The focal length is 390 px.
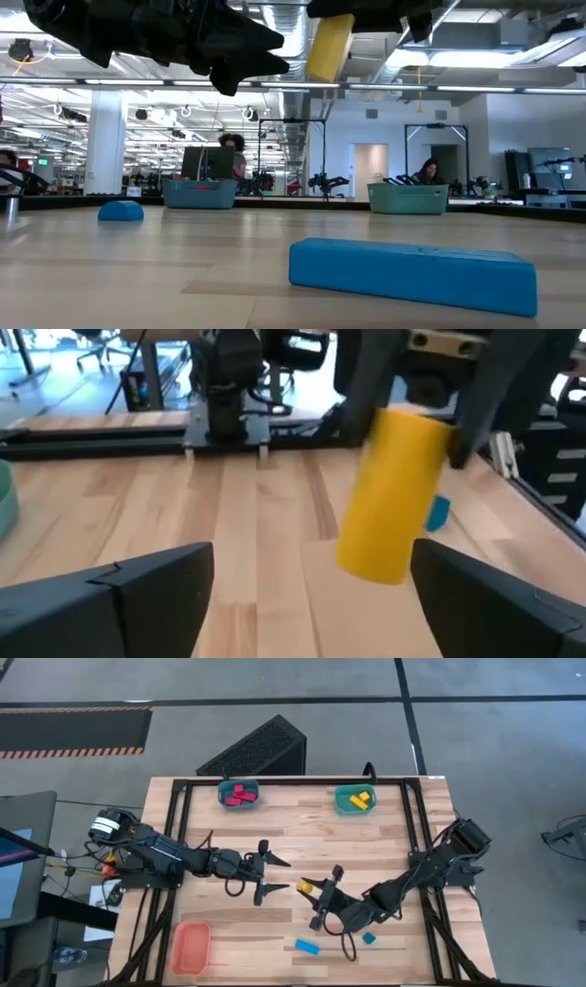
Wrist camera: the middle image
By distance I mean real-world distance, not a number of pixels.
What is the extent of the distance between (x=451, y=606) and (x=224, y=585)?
28.2cm

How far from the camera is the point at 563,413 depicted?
0.618ft

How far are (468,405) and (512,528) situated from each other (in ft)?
1.139

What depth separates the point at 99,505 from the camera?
0.455 metres

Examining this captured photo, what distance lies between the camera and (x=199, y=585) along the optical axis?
0.092m

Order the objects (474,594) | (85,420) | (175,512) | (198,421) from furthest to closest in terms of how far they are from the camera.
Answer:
1. (85,420)
2. (198,421)
3. (175,512)
4. (474,594)

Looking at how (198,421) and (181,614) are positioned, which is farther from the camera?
(198,421)

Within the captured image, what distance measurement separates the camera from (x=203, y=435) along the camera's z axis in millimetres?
579

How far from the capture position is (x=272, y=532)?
0.414 m

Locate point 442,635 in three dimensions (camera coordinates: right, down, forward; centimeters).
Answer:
(3.5, 3.3, 9.1)

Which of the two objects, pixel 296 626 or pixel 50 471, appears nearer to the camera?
pixel 296 626

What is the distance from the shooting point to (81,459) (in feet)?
1.830

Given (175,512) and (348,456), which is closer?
(175,512)

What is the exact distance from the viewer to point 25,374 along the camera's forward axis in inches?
145.76

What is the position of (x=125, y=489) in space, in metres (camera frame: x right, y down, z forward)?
(-0.215, -0.005, 0.485)

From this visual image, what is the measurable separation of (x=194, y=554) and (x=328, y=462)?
47.0cm

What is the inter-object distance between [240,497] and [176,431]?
0.671ft

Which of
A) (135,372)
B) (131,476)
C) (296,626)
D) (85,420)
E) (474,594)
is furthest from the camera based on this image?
(135,372)

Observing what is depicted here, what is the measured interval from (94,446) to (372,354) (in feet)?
1.715

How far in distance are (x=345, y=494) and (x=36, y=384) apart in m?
4.072

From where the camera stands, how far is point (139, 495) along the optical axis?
0.474 m

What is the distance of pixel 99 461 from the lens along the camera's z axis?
55.4 centimetres

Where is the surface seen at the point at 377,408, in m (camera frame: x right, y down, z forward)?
(0.030, -0.030, 0.138)
